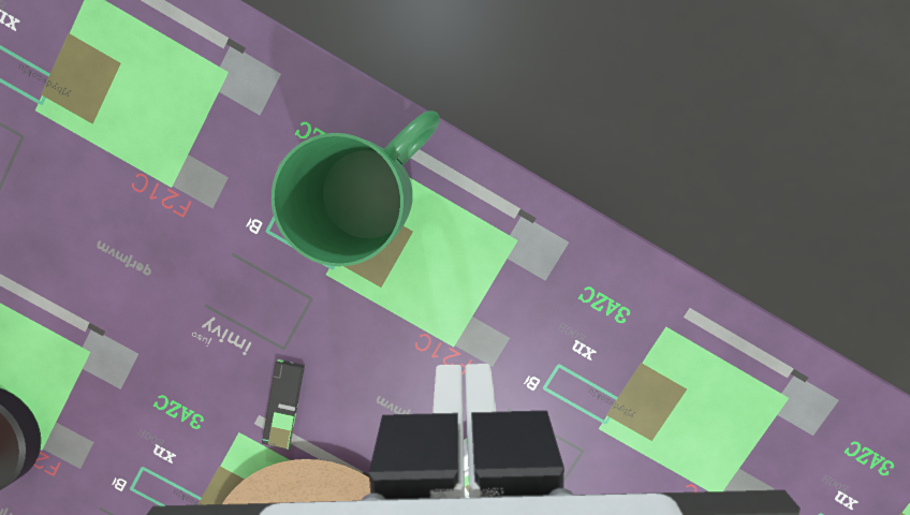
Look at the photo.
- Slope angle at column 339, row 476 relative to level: 22°
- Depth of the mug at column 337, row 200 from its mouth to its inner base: 3.9 inches
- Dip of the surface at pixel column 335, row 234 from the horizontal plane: 86°
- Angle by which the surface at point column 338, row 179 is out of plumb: 90°
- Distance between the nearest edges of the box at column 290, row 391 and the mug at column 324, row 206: 4.5 inches
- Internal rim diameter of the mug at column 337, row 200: 3.0 inches
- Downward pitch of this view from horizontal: 81°
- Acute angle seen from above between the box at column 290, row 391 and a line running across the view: 78°
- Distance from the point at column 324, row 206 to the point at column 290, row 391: 6.1 inches
